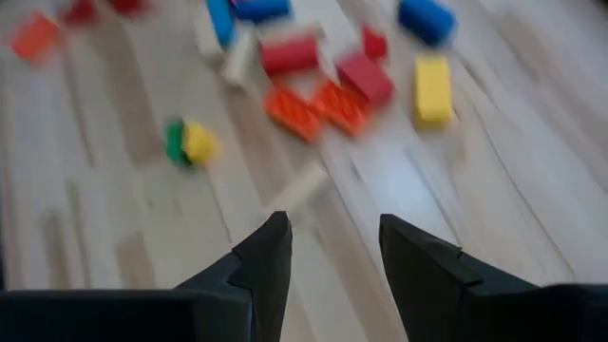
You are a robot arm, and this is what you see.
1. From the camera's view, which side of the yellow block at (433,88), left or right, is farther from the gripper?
Right.
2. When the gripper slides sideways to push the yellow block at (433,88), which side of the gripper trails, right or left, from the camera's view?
Left.
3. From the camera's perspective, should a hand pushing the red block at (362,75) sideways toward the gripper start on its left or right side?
Right.
